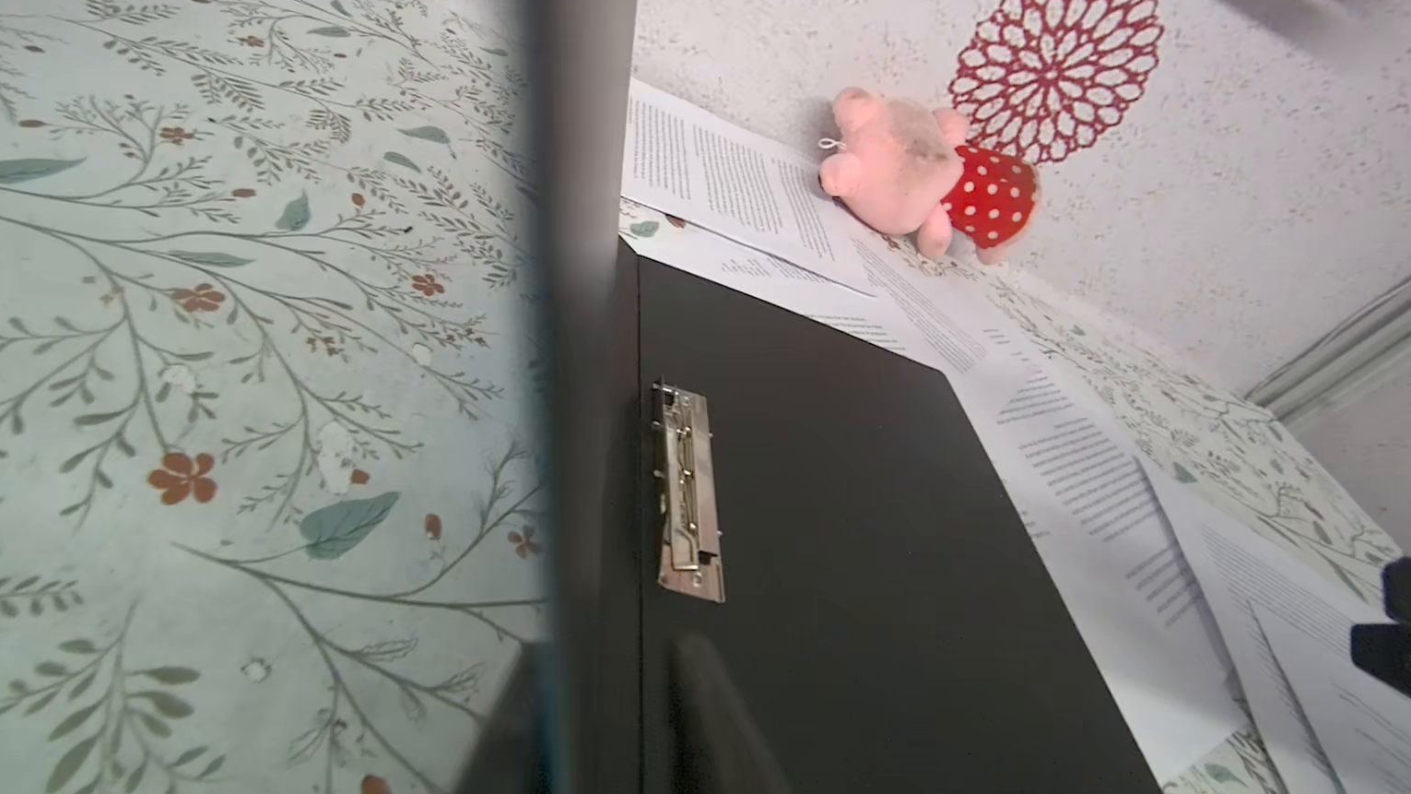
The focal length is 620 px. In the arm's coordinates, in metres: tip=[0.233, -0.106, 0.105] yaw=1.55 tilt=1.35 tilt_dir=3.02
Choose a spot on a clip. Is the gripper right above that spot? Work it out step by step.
Clip: at (685, 498)
Where the gripper would land: (612, 674)
Error right in the image: about 0.076 m
Error up in the image: about 0.113 m
Image right, in the arm's axes = (cos(yaw), sin(yaw)) = (cos(1.55), sin(1.55)) = (0.021, 1.000)
Image up, in the arm's axes = (-sin(yaw), cos(yaw)) = (-1.000, 0.021)
Move = error right * image right + error up * image up = 0.076 * (0.021, 1.000) + 0.113 * (-1.000, 0.021) = (-0.111, 0.078) m
New position = tip + move = (0.233, -0.106) + (-0.111, 0.078) = (0.122, -0.028) m
Length of the move = sqrt((-0.111)^2 + 0.078^2) = 0.136 m
Lined up (within 0.02 m)? 0.136 >= 0.02, so no
